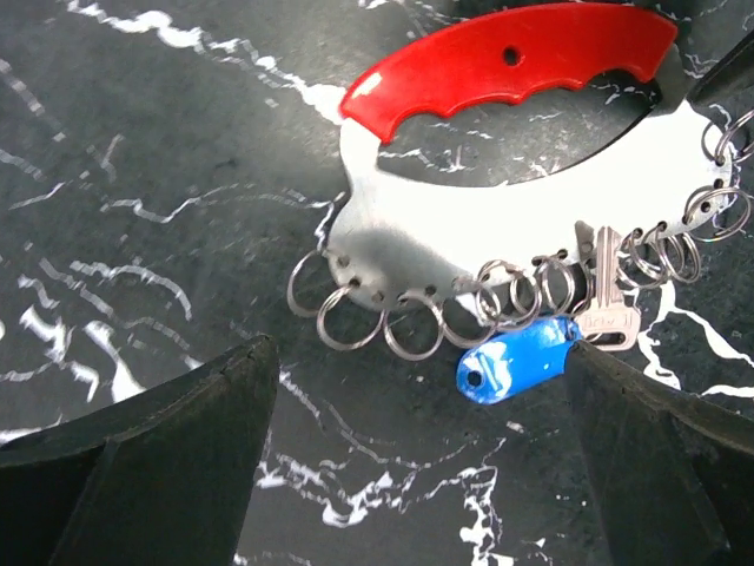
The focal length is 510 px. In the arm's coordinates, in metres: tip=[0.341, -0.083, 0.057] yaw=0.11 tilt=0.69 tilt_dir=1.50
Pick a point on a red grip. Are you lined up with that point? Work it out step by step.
Red grip: pixel (503, 59)
Where the gripper would land, going straight down: (405, 316)
Gap right in the picture ~ 0.033 m
Gap up in the picture ~ 0.088 m
Picture right, in the arm's axes = (cos(yaw), sin(yaw)) = (cos(0.11), sin(0.11)) = (0.994, 0.110)
Picture up, in the arm's axes = (-sin(yaw), cos(yaw)) = (-0.110, 0.994)
Move = gap right * picture right + gap up * picture up = 0.033 * (0.994, 0.110) + 0.088 * (-0.110, 0.994) = (0.023, 0.091) m
New position = tip + move = (0.341, -0.083) + (0.023, 0.091) = (0.364, 0.008) m
Distance to move = sqrt(0.023**2 + 0.091**2) = 0.094 m
Lined up (within 0.02 m)? 0.094 >= 0.02, so no
